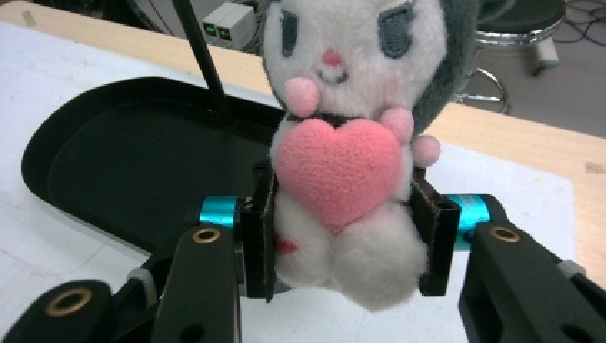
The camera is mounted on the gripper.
How far does the camera sit from the pink heart at pixel (350, 136)? Reply in plain English.
Answer:
Relative to the camera, the pink heart at pixel (350, 136) sits at a depth of 7.4 cm.
depth check: point (556, 132) vs point (473, 177), which is farther
Reply in plain English.
Answer:
Between point (556, 132) and point (473, 177), the object deeper in the scene is point (556, 132).
How far is point (50, 135) from the pink heart at pixel (350, 136)? Reply in plain English.
Answer:
The estimated distance from the pink heart at pixel (350, 136) to point (50, 135) is 32.8 cm.
Let me check the distance from point (556, 132) to point (172, 207). Reply in plain English.
Answer:
The 3D distance between point (556, 132) and point (172, 207) comes to 37.5 cm.
how far away is point (473, 177) from point (545, 195)
Reply in plain English.
Answer:
The Euclidean distance from point (545, 195) to point (473, 177) measures 5.5 cm.
